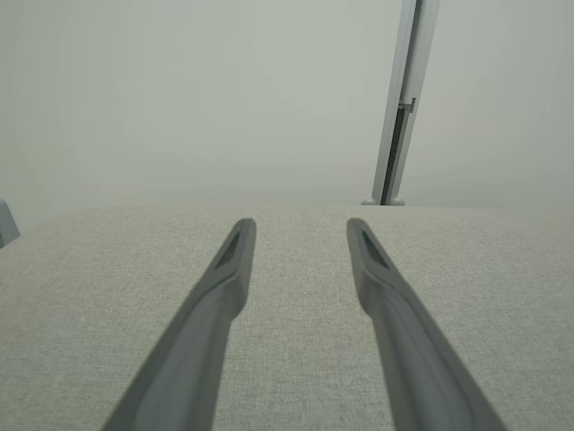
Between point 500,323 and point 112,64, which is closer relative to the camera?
point 500,323

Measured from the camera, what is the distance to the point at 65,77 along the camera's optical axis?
653mm

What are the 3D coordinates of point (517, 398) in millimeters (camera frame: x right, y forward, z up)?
(161, 191, -129)

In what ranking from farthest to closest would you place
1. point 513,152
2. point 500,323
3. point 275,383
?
point 513,152 → point 500,323 → point 275,383

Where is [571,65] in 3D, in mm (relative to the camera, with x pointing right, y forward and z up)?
(679, 614, 359)

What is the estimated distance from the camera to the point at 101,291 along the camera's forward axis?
11.38 inches

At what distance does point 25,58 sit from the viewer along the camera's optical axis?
0.635 meters

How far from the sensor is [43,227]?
42.9 centimetres

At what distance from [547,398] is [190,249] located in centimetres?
35.1

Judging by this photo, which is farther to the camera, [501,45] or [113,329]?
[501,45]

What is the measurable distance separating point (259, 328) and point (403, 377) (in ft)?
0.656

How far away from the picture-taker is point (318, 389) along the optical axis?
20.3cm

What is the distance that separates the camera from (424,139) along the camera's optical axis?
0.718m

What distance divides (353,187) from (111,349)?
2.125 ft

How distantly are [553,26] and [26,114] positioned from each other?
1.229 meters

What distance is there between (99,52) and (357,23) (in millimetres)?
552

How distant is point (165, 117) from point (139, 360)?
23.77 inches

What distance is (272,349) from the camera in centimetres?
22.9

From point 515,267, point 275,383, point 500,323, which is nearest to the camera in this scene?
point 275,383

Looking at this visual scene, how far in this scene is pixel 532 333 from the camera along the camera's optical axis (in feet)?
0.761

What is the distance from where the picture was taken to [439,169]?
75.5cm

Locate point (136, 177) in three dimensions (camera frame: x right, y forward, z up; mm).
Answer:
(-381, 765, 97)

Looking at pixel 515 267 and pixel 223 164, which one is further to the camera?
pixel 223 164
